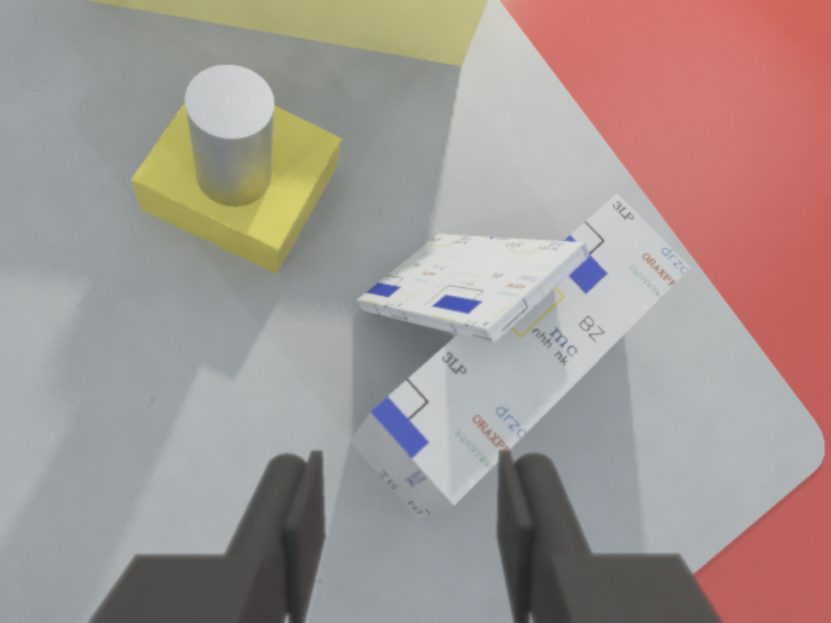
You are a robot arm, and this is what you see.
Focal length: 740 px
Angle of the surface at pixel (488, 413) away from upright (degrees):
90°
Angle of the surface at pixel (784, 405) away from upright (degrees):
90°
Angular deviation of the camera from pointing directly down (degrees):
23°
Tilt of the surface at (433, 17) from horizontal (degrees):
90°
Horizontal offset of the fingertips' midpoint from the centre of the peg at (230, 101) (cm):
15 centimetres
